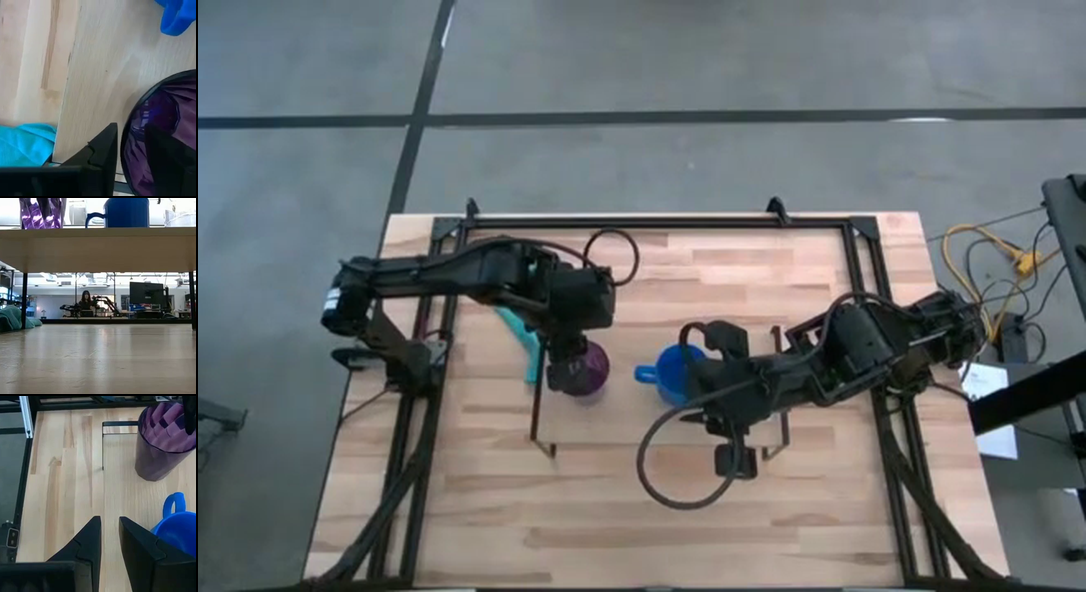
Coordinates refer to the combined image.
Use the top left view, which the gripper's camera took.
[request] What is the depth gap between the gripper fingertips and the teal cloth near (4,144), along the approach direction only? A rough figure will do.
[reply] 20 centimeters.
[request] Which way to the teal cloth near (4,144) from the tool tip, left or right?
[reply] Left.
